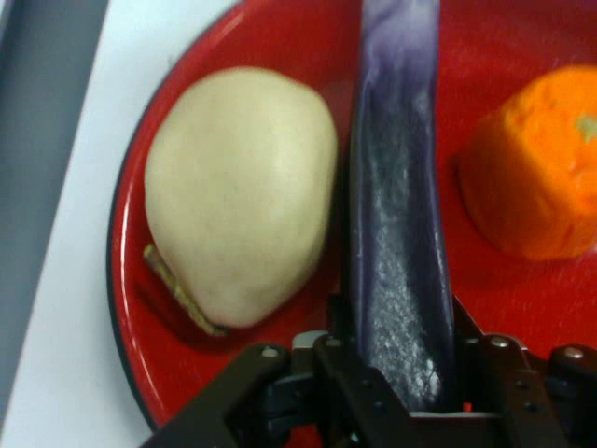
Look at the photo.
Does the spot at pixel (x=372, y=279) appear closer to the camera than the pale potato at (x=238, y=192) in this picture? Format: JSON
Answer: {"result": true}
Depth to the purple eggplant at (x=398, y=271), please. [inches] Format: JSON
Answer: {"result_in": 6.3}
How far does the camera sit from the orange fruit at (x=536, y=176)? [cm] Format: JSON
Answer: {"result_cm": 19.1}
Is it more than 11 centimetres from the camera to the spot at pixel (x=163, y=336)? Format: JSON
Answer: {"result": true}
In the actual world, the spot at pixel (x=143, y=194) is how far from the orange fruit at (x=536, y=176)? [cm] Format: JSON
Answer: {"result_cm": 15.0}
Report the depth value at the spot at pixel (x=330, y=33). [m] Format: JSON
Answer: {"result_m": 0.254}
